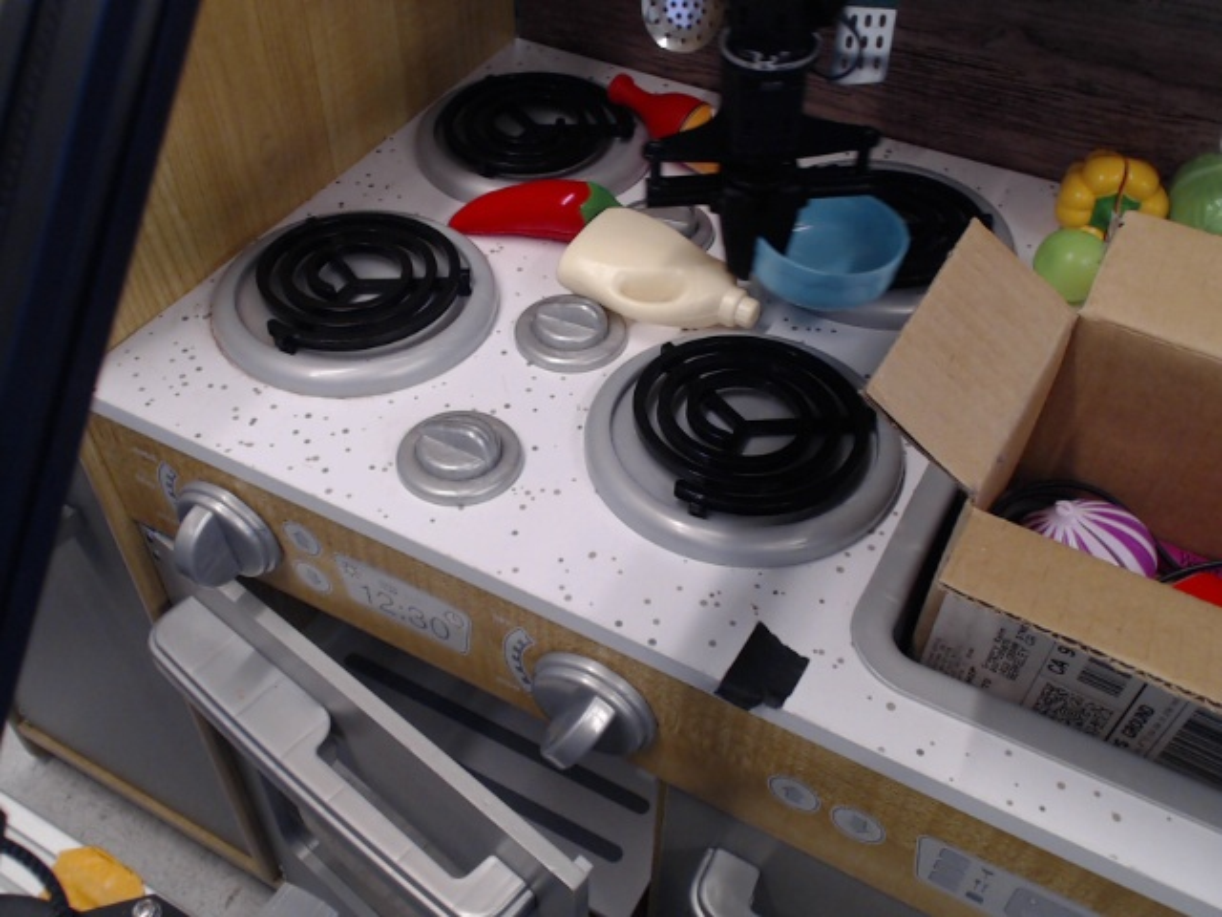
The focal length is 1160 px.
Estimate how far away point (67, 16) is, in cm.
17.0
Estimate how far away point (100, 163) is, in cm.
17.9
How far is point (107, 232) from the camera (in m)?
0.18
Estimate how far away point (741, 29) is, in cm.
46.2
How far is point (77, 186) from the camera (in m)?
0.18
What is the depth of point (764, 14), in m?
0.45
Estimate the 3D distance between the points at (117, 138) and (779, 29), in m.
0.33
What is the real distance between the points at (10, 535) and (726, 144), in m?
0.38
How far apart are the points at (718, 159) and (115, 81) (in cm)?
35.3
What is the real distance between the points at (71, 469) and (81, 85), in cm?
6.3
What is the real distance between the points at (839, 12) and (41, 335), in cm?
37.4
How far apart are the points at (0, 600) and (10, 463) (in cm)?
2.5
